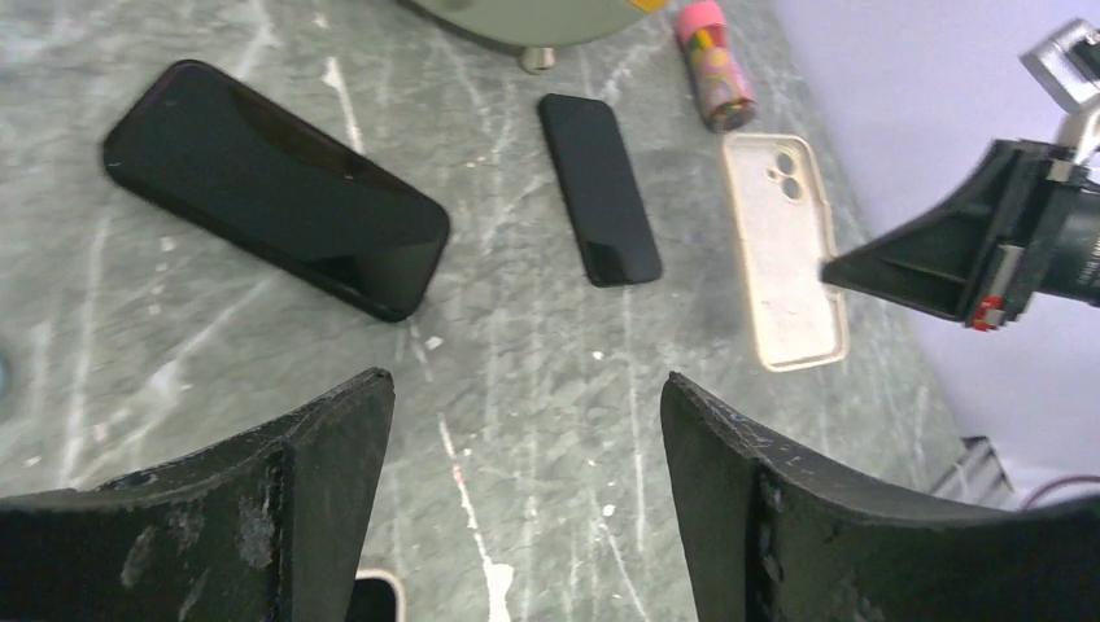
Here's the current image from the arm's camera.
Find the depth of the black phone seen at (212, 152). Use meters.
Maybe 0.254 m.

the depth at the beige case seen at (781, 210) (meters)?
0.360 m from the camera.

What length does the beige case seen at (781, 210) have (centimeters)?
15.2 cm.

